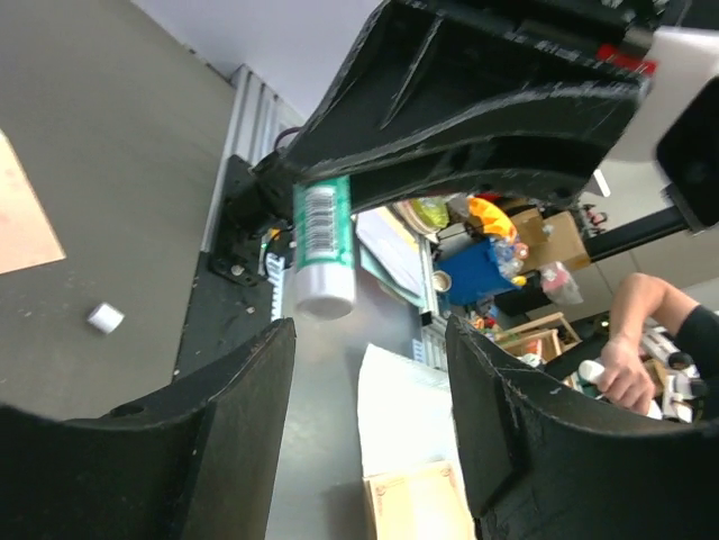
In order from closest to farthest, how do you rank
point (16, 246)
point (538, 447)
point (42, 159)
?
point (538, 447) → point (16, 246) → point (42, 159)

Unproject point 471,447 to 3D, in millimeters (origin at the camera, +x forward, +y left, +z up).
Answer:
(104, -25, -42)

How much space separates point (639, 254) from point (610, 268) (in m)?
0.30

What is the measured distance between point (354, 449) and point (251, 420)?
1.800 ft

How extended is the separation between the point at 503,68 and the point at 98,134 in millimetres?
461

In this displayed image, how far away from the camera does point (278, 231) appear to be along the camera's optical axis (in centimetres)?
65.3

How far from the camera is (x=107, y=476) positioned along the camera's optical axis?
0.155 ft

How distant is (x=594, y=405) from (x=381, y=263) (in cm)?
76.2

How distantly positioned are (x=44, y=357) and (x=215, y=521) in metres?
0.36

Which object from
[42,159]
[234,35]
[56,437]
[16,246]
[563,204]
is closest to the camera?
[56,437]

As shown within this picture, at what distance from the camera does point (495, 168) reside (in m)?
0.17

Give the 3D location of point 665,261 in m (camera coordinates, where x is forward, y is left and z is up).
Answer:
(3.980, -2.753, 0.084)

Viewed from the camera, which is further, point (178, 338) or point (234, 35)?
point (234, 35)

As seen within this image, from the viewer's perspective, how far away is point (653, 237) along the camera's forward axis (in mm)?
4029

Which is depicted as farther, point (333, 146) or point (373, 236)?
point (373, 236)

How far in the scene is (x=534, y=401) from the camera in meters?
0.07

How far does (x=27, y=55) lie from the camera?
17.03 inches

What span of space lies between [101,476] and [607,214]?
5075 mm

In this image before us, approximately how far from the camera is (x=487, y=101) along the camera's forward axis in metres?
0.15

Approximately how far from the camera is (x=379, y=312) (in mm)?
792

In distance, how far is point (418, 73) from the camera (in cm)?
15.7

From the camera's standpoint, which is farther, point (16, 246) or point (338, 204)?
point (16, 246)

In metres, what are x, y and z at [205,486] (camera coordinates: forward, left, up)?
(0.070, 0.026, -0.035)
